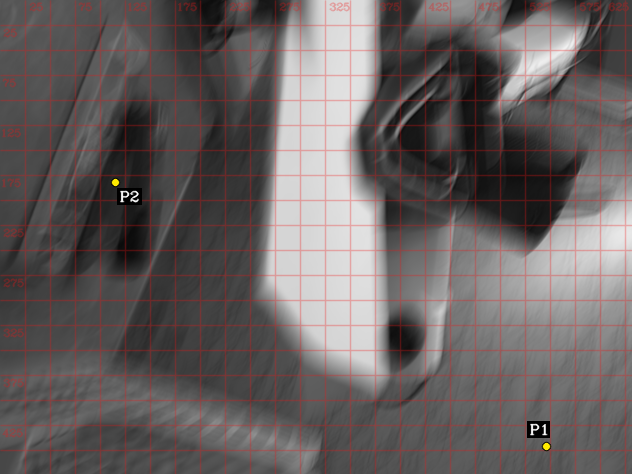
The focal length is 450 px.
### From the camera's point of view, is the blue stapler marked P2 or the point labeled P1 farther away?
The point labeled P1

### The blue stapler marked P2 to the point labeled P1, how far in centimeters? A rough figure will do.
66 cm

